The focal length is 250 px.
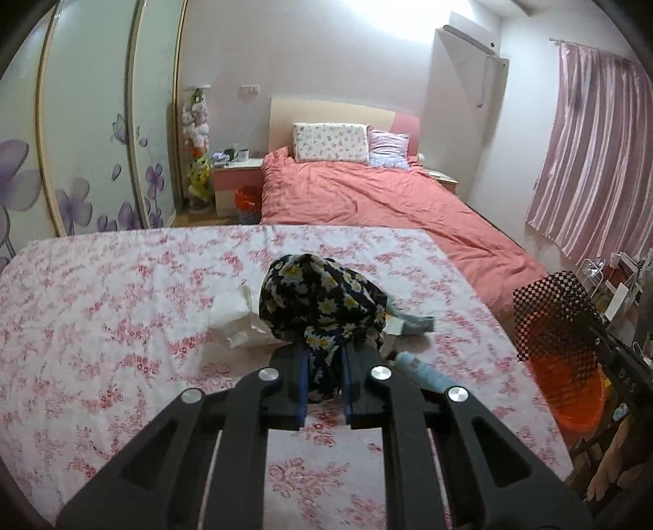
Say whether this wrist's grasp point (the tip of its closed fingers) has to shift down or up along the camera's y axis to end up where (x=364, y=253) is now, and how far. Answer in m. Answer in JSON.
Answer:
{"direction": "up", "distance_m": 0.057}

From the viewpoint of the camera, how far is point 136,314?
0.266 m

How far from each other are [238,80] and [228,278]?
2153 millimetres

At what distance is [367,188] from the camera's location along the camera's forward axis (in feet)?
5.137

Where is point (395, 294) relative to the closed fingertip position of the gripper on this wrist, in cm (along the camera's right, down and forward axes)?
(10.6, 0.7, 23.6)

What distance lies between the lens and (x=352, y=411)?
0.065 m

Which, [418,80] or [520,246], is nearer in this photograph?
[418,80]

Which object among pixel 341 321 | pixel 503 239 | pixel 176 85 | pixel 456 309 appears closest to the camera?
pixel 341 321

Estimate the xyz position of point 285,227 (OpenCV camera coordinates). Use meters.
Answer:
(-0.077, -0.076, 0.489)

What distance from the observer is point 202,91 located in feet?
4.985

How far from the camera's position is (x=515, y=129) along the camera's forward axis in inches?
76.32

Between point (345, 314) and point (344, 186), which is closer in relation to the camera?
point (345, 314)

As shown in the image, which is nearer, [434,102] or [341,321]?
[341,321]

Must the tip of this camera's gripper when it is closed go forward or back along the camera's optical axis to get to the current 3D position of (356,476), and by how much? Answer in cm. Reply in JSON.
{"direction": "forward", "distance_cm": 3.0}

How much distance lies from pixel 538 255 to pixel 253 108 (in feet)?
10.338

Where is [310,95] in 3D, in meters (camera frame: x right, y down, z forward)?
(-0.132, -1.523, 1.866)

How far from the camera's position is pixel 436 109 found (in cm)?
212.0

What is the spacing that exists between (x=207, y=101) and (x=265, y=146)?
0.709 metres

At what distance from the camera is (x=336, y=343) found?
0.101 metres

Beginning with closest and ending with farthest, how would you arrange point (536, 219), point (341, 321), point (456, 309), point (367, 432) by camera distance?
point (341, 321) < point (367, 432) < point (456, 309) < point (536, 219)

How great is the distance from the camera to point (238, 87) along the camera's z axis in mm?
1670

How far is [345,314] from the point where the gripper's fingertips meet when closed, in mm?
24

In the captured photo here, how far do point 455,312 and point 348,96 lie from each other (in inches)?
89.83

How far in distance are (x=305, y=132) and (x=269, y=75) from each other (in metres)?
0.661

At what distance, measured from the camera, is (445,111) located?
2.146 m

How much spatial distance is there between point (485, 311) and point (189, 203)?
2358 millimetres

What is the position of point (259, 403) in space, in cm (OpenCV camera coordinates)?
(-1.9, 4.0, 6.3)
